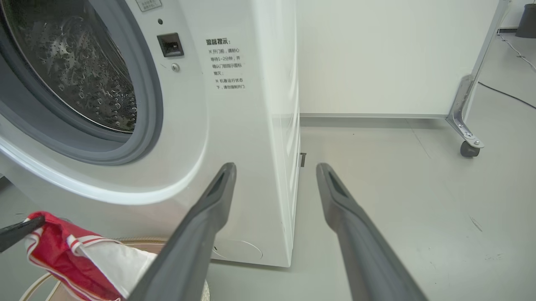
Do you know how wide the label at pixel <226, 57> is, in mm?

Around 32 mm.

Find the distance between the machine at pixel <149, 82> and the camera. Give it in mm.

Around 231 mm.

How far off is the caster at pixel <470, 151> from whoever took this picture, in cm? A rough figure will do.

Around 66 cm.

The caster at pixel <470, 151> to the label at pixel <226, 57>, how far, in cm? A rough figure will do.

Around 87 cm.

